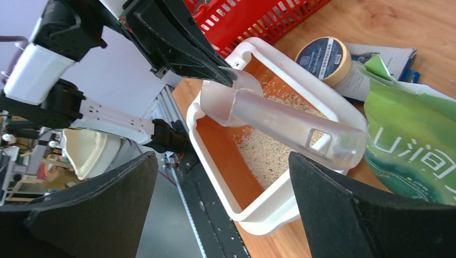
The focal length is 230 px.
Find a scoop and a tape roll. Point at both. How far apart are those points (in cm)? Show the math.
Scoop: pixel (236, 106), depth ≈ 21.2 cm
Tape roll: pixel (323, 57), depth ≈ 45.8 cm
Gap in the image plane ≈ 22.1 cm
Depth gap = 45.8 - 21.2 = 24.6 cm
Straight-line distance = sqrt(gap in the image plane^2 + depth gap^2) = sqrt(22.1^2 + 24.6^2) = 33.1 cm
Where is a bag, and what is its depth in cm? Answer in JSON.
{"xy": [411, 112], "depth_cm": 21.3}
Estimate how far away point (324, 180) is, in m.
0.09
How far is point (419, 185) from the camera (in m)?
0.28
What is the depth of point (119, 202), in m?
0.09
